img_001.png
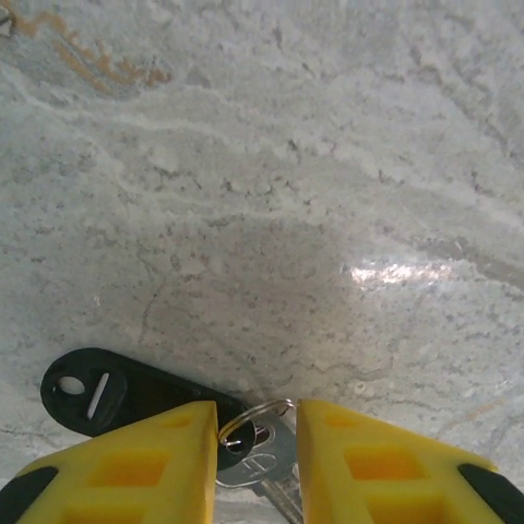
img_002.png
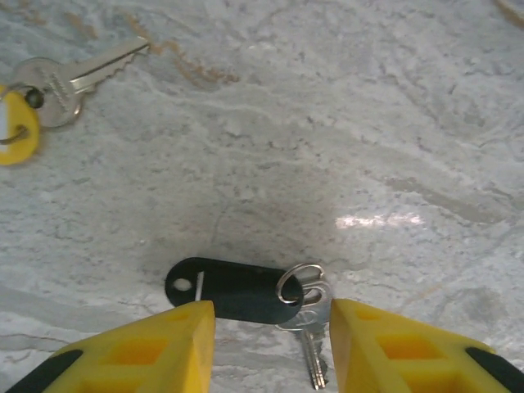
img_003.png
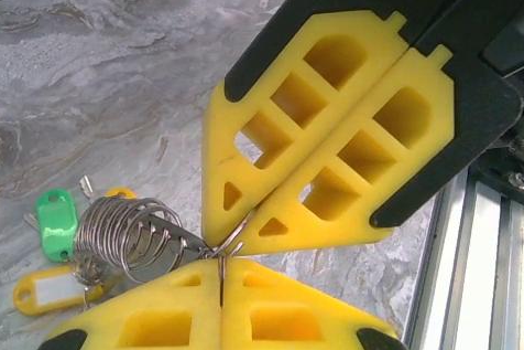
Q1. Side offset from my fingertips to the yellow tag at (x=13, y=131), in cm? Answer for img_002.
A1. 7.1 centimeters to the left.

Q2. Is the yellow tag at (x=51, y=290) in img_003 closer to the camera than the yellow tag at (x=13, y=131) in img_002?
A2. No.

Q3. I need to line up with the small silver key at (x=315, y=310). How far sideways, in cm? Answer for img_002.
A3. 1.7 centimeters to the right.

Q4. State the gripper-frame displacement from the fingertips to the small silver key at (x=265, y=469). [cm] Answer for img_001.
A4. 0.3 centimeters to the right / 2.0 centimeters down / 0.5 centimeters forward.

